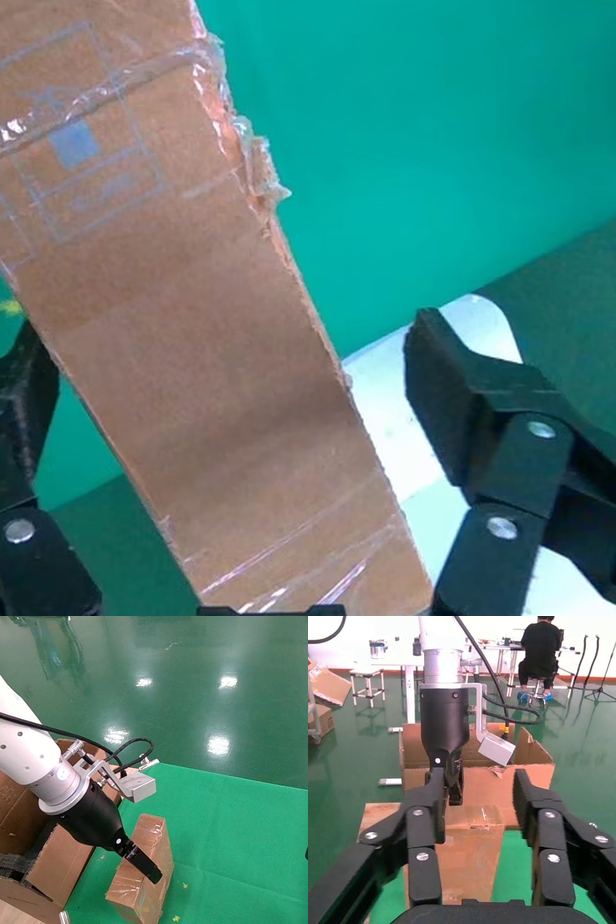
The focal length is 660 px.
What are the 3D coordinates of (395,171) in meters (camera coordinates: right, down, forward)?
(0.048, -0.079, 0.397)

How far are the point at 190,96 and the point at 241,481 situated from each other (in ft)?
0.258

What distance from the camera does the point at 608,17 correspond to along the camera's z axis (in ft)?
1.392

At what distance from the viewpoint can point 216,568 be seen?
0.468 ft

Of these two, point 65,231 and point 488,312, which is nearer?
point 65,231

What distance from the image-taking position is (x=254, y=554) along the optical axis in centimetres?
14.5

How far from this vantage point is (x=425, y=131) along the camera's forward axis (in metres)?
0.396

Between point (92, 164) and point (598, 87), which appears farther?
point (598, 87)

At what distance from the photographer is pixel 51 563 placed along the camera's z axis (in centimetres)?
8.0

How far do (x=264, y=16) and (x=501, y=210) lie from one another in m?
0.198

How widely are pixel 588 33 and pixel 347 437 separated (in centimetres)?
36.7

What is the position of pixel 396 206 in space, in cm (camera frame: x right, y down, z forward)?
(5.0, -6.0, 40.6)

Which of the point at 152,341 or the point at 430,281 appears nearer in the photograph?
the point at 152,341

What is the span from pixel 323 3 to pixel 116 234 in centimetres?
26.9

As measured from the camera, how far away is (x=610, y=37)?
43.0 centimetres

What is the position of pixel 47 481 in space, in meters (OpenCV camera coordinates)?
(-0.154, 0.103, 0.372)

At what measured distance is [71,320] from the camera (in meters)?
0.118

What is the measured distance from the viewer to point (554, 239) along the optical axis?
0.468m

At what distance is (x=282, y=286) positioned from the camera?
13.2 cm

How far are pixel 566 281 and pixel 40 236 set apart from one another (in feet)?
1.500

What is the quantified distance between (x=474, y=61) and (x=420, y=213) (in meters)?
0.089
